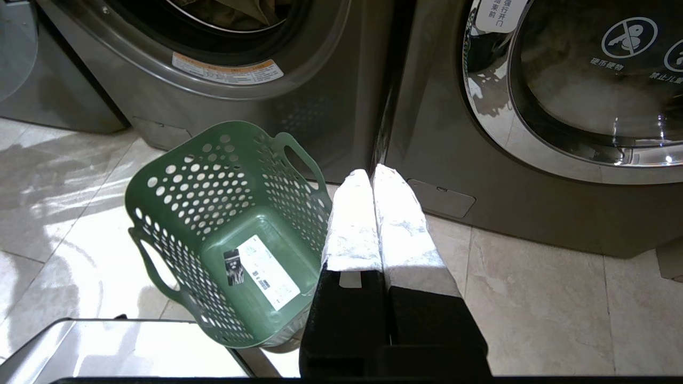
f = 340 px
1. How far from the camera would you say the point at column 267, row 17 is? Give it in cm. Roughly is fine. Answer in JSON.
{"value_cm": 75}
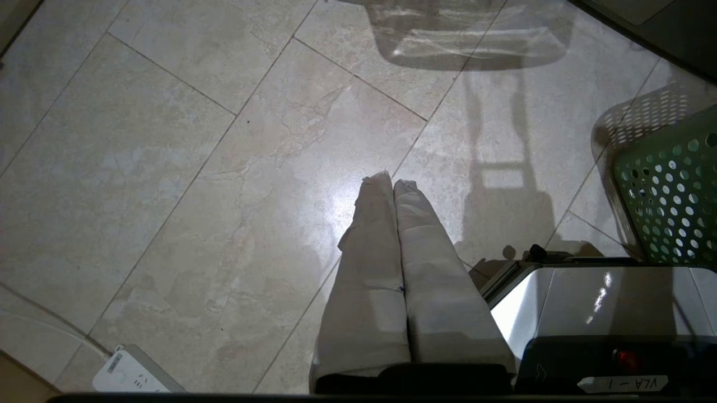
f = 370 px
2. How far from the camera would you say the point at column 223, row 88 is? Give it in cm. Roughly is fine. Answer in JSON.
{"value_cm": 76}
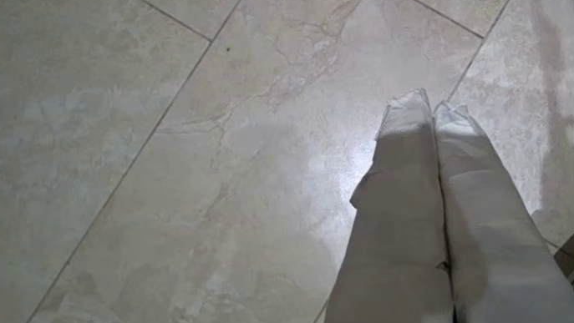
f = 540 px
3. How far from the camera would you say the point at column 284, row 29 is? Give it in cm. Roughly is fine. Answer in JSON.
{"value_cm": 80}
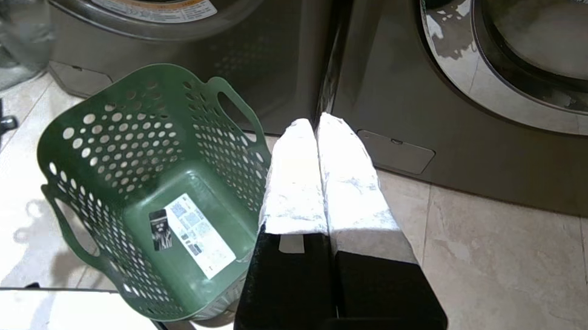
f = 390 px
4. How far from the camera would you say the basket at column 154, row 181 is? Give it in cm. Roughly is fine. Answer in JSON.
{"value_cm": 88}
